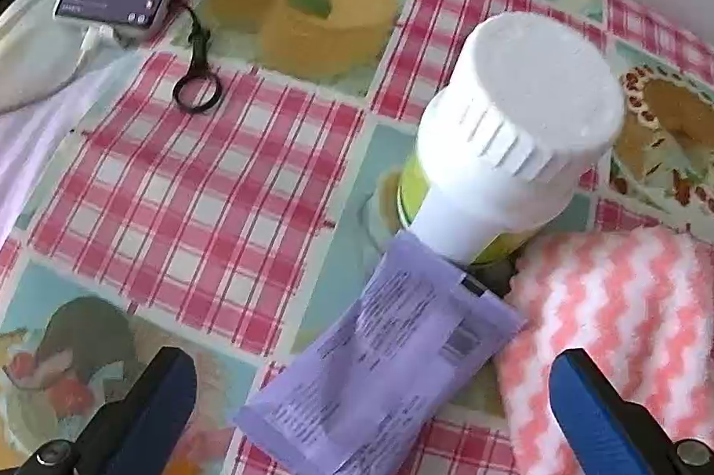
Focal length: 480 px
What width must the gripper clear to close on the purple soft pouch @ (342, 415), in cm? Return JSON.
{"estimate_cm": 5.0}
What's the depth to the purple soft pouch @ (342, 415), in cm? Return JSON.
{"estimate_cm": 16.1}
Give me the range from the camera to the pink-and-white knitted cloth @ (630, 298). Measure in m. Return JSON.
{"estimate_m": 0.159}
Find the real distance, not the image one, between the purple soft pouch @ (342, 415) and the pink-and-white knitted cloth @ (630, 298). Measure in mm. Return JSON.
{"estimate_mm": 114}
